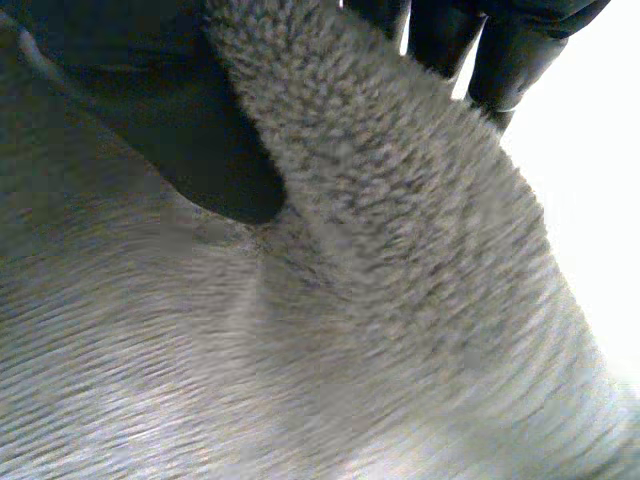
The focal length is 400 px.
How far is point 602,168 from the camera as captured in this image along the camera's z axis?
441 mm

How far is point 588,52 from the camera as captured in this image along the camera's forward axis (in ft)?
1.705

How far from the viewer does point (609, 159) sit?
46.4 cm

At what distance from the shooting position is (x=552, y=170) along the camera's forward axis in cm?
44.9

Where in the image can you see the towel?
(400, 200)

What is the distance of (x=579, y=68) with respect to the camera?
0.527 m

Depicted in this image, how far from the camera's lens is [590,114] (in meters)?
0.531

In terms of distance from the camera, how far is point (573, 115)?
54.3cm
